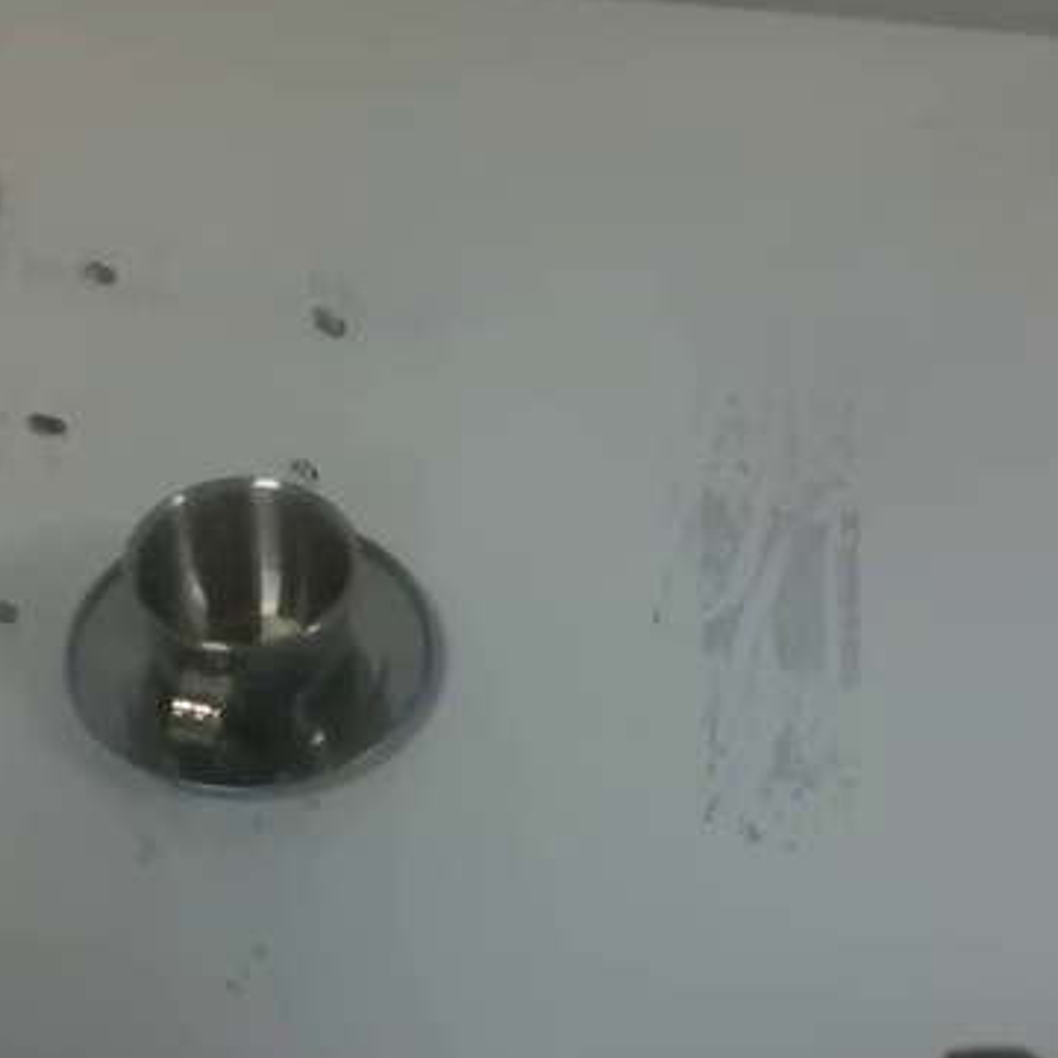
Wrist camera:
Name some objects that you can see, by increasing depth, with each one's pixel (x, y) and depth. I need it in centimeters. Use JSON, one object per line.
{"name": "metal saucer", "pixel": [374, 700], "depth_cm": 45.0}
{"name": "stainless steel cup", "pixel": [245, 589], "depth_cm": 45.7}

